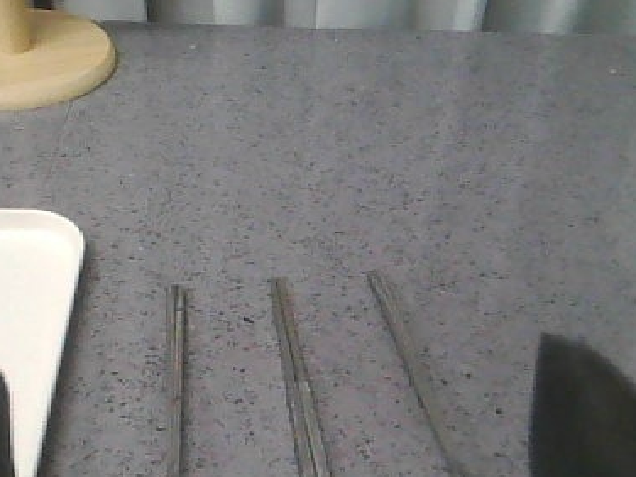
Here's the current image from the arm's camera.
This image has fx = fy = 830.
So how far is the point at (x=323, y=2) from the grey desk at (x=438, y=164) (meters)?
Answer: 0.23
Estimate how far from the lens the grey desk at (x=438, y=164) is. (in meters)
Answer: 0.55
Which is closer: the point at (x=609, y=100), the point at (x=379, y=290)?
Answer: point at (x=379, y=290)
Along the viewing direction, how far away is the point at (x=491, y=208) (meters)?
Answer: 0.51
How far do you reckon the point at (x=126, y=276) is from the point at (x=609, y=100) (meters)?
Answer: 0.40
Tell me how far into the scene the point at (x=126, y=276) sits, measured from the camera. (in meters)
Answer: 0.44
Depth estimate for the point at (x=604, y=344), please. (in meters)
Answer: 0.43
